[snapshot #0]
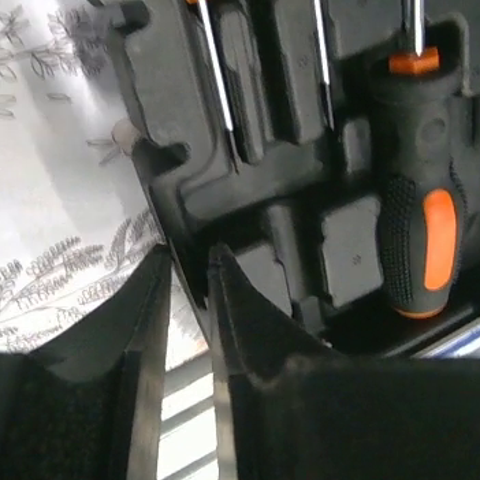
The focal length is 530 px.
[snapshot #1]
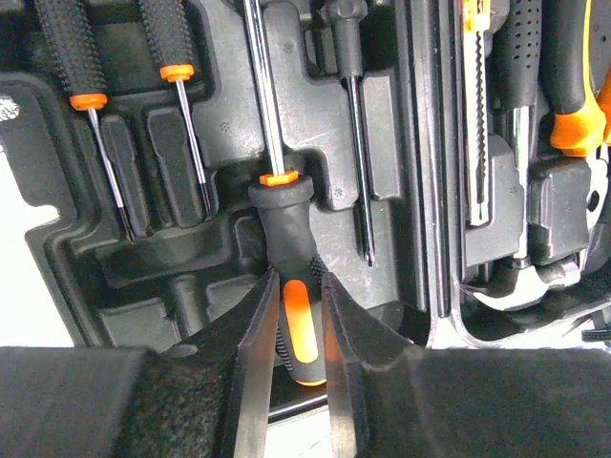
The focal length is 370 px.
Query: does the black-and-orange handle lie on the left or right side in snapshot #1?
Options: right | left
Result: right
